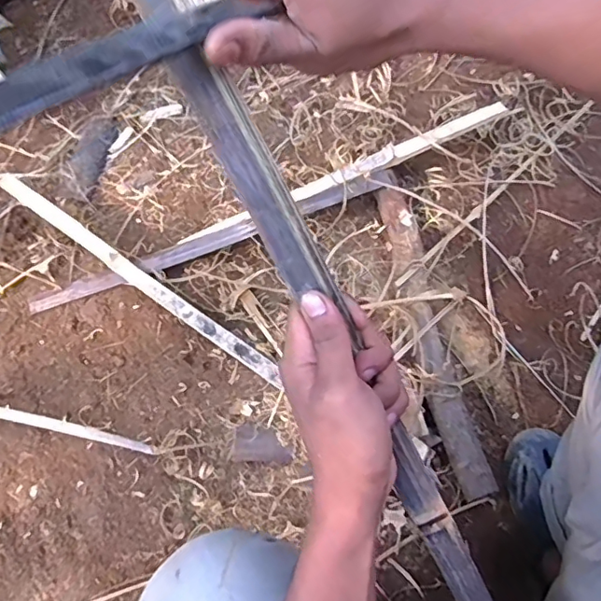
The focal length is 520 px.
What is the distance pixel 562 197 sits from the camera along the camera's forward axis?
95.1 centimetres

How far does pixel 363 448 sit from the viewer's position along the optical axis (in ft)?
0.90

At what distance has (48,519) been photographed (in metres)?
0.74

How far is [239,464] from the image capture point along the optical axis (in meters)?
0.75

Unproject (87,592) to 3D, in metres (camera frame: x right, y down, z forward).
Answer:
(-0.281, 0.384, 0.691)

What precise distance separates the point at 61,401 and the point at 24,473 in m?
0.11

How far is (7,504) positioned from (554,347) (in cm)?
85.4

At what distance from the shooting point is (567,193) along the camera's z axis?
953 mm

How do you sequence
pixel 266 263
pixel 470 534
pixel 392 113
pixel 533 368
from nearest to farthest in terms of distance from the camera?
pixel 470 534 → pixel 533 368 → pixel 266 263 → pixel 392 113

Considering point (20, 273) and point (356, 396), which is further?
point (20, 273)

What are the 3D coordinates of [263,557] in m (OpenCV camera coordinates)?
(-0.025, 0.177, 0.362)

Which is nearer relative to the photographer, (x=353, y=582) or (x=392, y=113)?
(x=353, y=582)

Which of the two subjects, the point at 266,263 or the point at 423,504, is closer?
the point at 423,504

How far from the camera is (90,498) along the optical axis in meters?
0.75

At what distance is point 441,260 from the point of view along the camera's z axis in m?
0.90

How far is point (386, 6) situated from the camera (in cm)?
26.3

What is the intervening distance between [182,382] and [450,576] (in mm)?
538

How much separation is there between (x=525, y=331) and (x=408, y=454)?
58.4 centimetres

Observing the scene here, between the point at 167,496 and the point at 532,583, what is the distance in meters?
0.51

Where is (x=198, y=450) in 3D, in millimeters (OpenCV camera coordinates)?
(-151, 221, 773)

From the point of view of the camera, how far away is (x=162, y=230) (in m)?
0.95

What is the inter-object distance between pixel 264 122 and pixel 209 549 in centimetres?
86.6

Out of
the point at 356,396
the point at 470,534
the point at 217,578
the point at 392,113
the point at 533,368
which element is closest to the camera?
the point at 356,396
